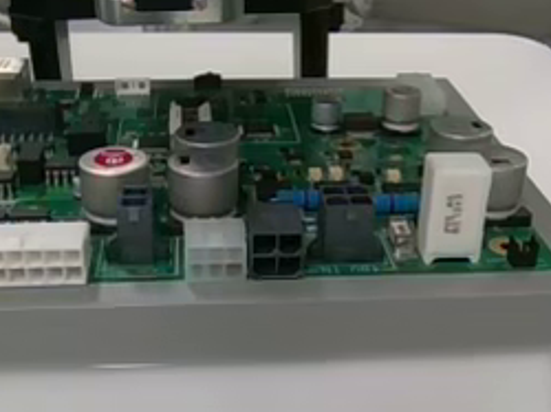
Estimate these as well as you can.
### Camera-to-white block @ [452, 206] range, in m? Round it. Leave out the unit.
0.20

